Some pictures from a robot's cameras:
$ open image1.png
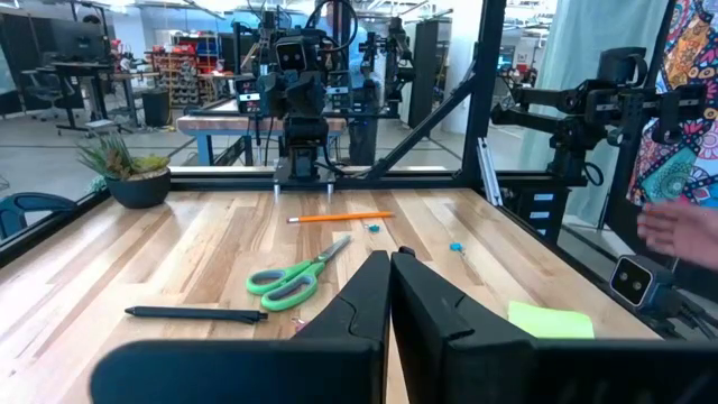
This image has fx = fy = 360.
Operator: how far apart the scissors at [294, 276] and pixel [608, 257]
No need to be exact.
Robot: 2503 mm
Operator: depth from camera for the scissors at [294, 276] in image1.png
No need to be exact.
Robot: 439 mm
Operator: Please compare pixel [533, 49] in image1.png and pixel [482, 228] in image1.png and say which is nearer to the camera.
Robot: pixel [482, 228] in image1.png
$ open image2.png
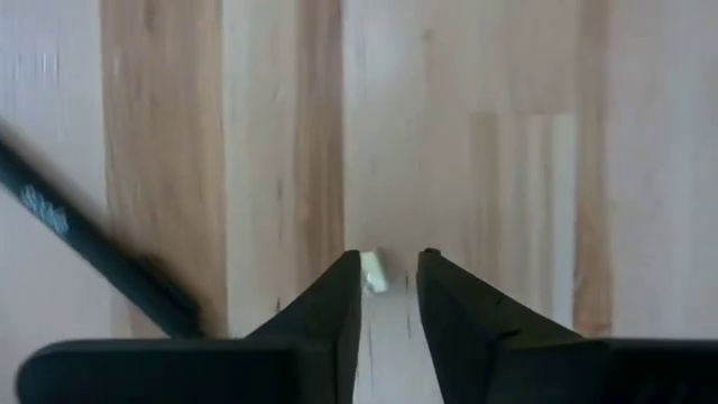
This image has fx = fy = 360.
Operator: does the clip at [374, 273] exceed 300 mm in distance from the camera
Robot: nope
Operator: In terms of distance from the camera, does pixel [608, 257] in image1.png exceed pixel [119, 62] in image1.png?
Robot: nope
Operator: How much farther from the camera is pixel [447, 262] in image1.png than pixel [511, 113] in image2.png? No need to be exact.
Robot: 362 mm
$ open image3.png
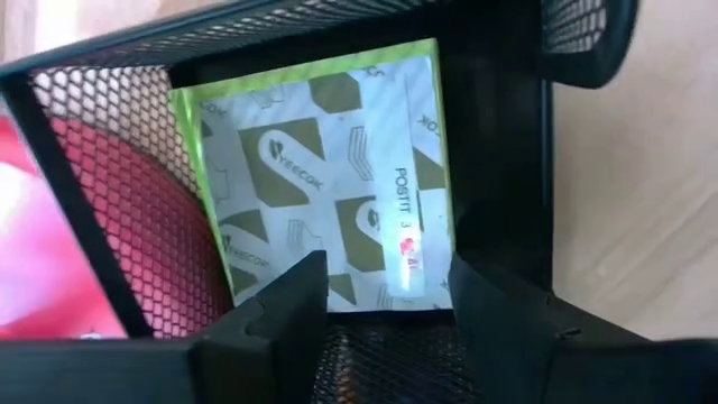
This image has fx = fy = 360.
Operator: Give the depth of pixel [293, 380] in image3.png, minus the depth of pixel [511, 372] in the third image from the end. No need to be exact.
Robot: 28 mm
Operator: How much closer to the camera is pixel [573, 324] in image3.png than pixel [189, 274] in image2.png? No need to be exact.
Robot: 69 mm
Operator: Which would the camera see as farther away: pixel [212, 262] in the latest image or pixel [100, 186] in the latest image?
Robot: pixel [212, 262] in the latest image
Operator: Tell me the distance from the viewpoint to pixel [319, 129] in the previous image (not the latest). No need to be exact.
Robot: 132 mm
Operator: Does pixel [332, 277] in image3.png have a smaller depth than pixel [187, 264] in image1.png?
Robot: yep
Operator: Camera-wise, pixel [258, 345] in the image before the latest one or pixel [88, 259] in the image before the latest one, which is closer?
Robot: pixel [258, 345] in the image before the latest one
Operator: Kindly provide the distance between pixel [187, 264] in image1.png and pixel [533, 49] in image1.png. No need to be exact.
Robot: 5289 mm
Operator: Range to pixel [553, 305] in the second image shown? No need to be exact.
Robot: 138 mm
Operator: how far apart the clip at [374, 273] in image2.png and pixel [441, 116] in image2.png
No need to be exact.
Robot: 63 mm
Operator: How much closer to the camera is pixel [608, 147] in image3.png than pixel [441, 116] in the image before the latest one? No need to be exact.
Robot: 35 mm
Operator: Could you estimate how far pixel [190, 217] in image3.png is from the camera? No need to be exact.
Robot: 118 mm
